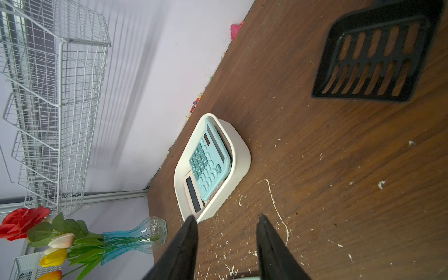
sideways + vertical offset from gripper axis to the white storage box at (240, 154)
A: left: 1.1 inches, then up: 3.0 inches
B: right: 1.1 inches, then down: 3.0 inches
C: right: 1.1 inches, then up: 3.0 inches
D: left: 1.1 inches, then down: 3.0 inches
B
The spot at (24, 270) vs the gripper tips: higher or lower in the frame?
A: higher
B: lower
B
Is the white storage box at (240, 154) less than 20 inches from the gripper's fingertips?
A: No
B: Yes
B
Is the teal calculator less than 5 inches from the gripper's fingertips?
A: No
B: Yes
A
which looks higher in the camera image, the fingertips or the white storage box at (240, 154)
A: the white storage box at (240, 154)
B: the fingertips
A
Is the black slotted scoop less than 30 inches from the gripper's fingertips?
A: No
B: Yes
B
